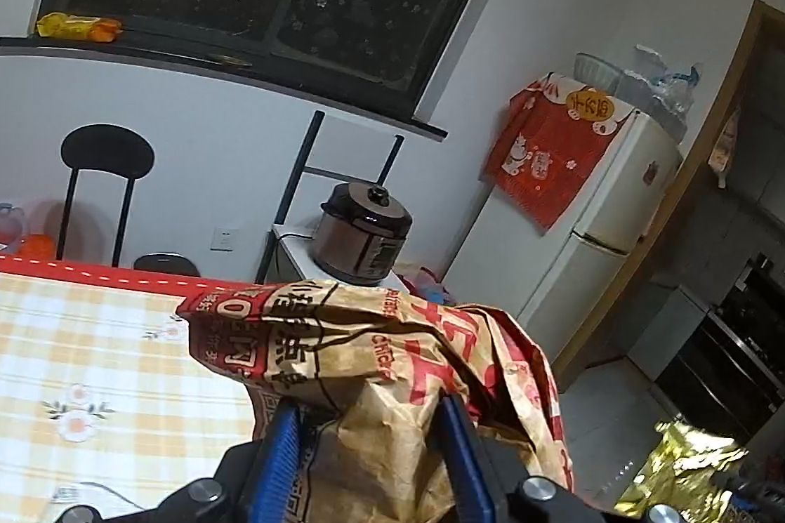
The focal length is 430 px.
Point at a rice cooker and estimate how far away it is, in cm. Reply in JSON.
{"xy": [366, 235], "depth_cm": 124.7}
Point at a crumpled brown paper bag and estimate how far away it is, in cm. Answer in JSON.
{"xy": [370, 359], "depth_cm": 10.9}
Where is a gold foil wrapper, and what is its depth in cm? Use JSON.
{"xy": [685, 477], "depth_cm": 31.1}
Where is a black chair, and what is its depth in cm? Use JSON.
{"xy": [107, 152], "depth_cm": 82.6}
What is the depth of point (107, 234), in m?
1.22
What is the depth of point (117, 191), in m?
1.15
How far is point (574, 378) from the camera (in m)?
2.17
